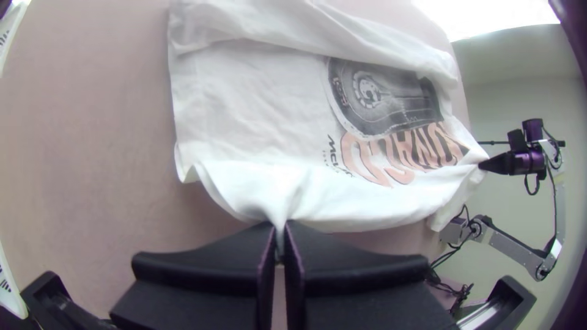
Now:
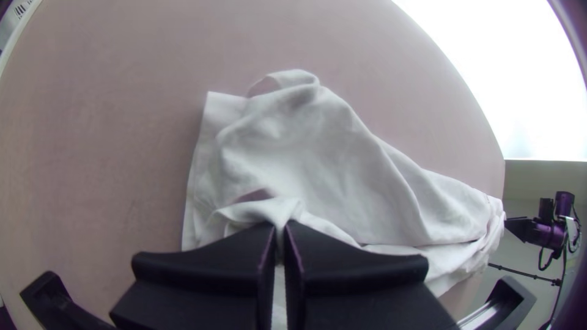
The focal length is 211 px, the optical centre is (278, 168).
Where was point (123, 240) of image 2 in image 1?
[124, 90]
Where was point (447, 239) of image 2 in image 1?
[382, 53]
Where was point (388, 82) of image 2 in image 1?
out of view
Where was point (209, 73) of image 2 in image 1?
out of view
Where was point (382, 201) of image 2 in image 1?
[294, 18]
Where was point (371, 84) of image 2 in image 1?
out of view
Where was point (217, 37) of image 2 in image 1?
out of view
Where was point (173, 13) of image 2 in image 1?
out of view
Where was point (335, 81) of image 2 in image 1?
out of view
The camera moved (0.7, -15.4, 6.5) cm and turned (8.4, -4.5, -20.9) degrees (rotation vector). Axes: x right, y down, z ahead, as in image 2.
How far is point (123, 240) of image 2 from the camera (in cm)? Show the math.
In image 1: (124, 90)
Lens distortion: too large to triangulate
Depth ≈ 11.8 cm
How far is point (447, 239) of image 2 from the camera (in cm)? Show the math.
In image 1: (382, 53)
Lens distortion: too large to triangulate
Depth ≈ 19.1 cm
